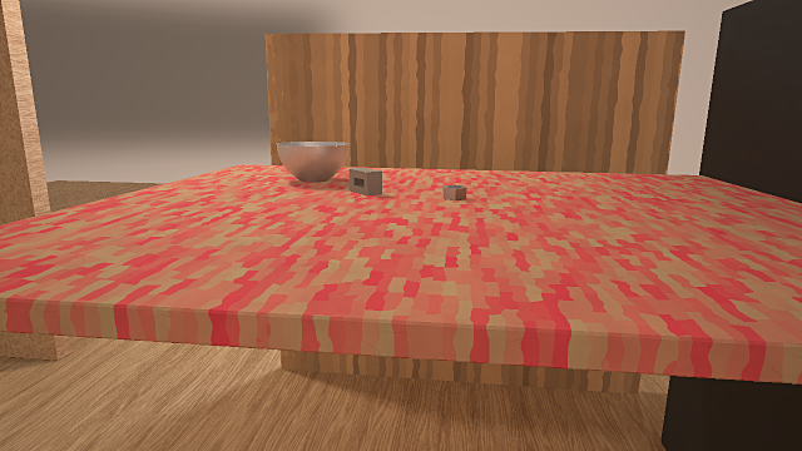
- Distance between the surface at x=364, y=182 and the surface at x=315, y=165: 0.128 m
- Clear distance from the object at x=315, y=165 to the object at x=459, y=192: 0.252 m
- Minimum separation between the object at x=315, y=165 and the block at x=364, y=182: 0.088 m
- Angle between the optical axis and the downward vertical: 77 deg
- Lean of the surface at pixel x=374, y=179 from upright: 0 deg
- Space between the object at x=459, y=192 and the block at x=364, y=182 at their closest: 0.110 m
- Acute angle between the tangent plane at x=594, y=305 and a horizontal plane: 0 deg
